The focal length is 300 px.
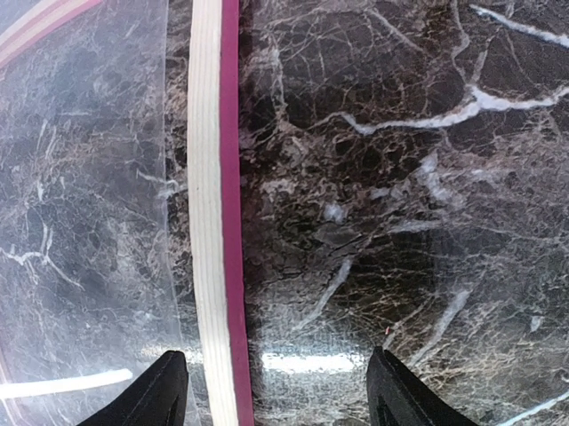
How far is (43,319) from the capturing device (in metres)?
0.184

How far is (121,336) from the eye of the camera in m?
0.159

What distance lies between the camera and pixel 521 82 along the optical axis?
0.094 metres

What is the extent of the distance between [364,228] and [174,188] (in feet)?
0.288

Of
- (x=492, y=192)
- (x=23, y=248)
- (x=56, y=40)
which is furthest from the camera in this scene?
(x=23, y=248)

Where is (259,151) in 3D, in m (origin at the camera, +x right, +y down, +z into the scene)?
(-0.007, -0.026, 0.127)

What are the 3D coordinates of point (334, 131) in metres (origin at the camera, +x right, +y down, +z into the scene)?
(0.024, -0.033, 0.119)

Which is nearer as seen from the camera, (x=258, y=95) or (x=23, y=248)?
(x=258, y=95)

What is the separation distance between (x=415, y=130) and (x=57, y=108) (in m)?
0.214

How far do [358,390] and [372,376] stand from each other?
0.037 metres

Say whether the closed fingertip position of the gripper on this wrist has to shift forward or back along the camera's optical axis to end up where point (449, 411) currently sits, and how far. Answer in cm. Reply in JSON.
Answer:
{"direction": "back", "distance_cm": 3.9}

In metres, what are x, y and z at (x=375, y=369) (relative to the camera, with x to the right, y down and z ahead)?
(0.034, 0.054, 0.092)

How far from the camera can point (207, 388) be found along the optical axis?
5.25 inches

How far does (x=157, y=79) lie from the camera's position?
5.45 inches

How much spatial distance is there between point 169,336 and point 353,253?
106mm

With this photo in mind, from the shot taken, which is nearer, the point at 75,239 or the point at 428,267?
the point at 428,267

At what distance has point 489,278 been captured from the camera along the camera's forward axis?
0.105m

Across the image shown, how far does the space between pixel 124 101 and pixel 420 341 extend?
0.621 feet

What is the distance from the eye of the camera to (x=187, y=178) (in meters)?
0.137

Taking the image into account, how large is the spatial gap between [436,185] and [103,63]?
190mm

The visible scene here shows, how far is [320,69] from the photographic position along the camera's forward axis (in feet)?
0.386

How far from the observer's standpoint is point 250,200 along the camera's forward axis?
0.427ft

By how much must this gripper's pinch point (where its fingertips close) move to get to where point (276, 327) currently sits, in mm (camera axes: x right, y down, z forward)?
(0, -1, 38)

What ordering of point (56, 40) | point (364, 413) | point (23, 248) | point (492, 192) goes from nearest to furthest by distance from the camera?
point (492, 192), point (364, 413), point (56, 40), point (23, 248)

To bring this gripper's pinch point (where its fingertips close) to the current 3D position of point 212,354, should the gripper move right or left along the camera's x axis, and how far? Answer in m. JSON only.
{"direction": "left", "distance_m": 0.030}

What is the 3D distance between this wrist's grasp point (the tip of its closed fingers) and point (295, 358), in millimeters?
41
